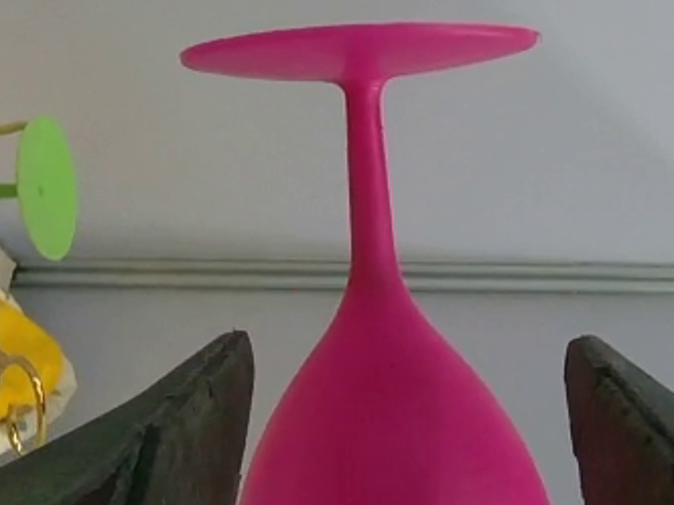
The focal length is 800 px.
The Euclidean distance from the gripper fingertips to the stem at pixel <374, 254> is 21 millimeters.
